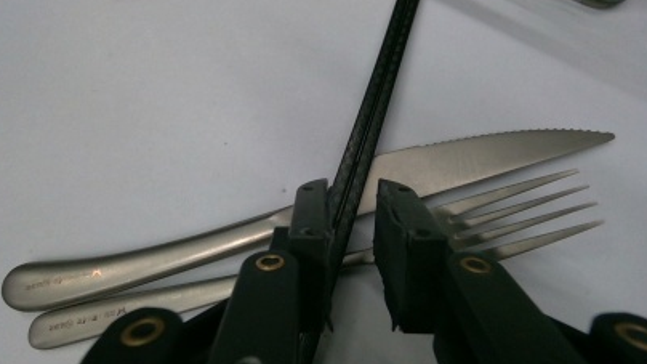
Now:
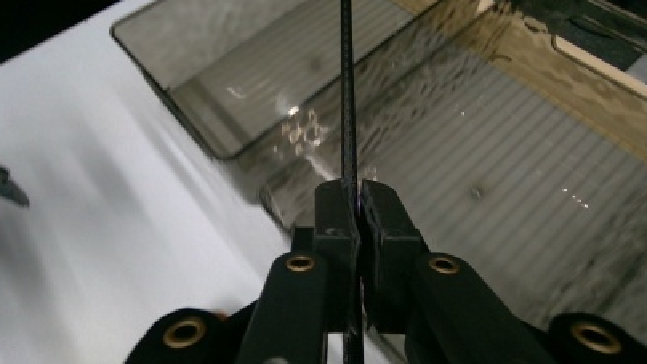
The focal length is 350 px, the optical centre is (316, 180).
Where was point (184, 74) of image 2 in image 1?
out of view
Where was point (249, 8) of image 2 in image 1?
out of view
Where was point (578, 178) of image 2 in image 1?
out of view
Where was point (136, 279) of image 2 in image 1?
out of view
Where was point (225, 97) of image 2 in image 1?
out of view
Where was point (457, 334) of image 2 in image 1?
on the gripper
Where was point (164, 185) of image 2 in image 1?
out of view
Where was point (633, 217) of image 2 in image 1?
out of view
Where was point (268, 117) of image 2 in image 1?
out of view
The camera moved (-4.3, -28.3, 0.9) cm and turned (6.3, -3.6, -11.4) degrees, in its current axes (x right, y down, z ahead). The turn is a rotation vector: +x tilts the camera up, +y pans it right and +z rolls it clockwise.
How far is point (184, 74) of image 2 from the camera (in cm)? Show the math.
In image 1: out of view, so can't triangulate
Depth ≈ 32.6 cm
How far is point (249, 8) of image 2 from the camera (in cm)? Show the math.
In image 1: out of view, so can't triangulate
Depth ≈ 32.6 cm
